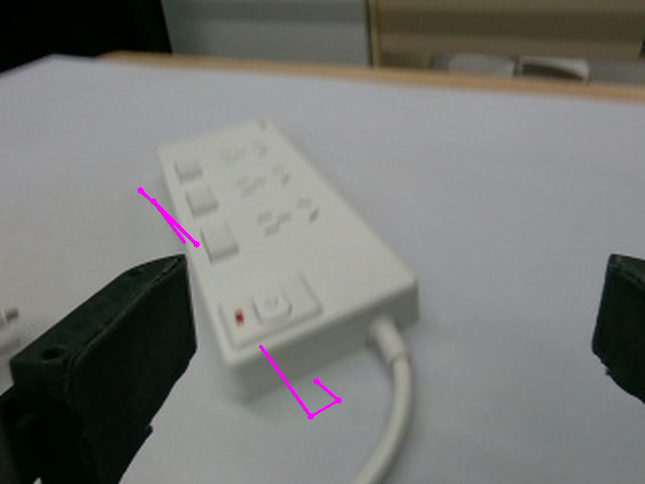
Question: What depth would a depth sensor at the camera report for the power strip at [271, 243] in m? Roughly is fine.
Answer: around 0.22 m

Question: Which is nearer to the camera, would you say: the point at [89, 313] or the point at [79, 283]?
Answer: the point at [89, 313]

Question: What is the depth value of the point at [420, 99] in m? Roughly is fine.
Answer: around 0.40 m

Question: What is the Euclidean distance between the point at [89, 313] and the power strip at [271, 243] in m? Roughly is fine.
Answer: around 0.15 m

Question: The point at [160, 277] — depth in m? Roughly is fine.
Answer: around 0.08 m

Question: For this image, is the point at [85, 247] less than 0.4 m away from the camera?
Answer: yes

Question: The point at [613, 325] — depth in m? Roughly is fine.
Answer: around 0.08 m

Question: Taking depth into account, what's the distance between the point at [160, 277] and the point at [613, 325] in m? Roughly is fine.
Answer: around 0.09 m

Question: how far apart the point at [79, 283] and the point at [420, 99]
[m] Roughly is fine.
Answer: around 0.31 m

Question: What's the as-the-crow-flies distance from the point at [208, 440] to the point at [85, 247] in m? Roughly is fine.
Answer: around 0.17 m

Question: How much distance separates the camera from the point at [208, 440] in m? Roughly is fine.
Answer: around 0.17 m

